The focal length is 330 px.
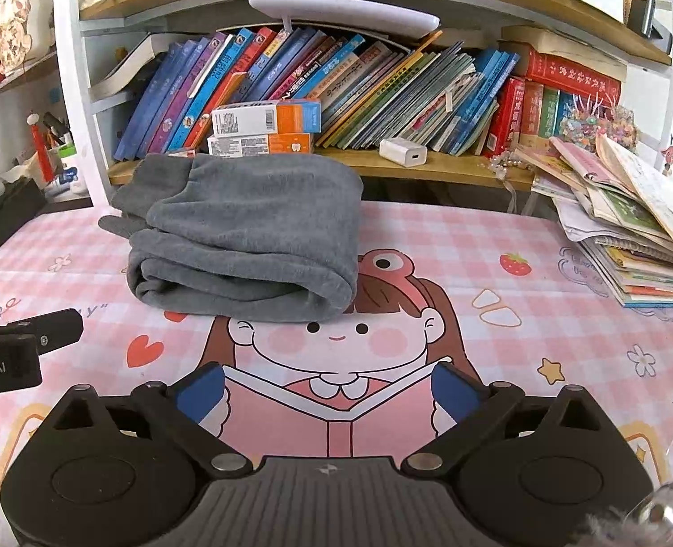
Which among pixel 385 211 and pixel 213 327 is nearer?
pixel 213 327

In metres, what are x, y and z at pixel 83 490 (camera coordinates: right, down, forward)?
(-0.044, 0.037, 0.036)

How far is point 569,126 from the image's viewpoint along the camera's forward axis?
37.9 cm

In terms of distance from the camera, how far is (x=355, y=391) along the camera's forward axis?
208 millimetres

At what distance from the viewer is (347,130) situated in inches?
18.01

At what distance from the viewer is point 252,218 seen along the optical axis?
0.262 meters

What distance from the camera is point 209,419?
18.7cm

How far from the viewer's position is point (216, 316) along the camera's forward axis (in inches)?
10.23

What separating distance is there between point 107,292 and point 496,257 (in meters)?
0.407

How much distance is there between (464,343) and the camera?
0.785ft

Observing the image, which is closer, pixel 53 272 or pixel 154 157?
pixel 154 157

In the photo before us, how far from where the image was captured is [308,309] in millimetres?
250

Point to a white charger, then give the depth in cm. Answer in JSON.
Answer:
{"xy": [402, 151], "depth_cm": 40.6}

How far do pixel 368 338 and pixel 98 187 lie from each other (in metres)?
0.478

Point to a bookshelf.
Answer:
[338, 158]

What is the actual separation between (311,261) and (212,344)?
0.324 ft

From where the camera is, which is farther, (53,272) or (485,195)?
(485,195)

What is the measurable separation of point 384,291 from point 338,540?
0.254 metres

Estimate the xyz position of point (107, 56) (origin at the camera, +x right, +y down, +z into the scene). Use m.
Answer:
(-0.399, -0.391, 0.390)
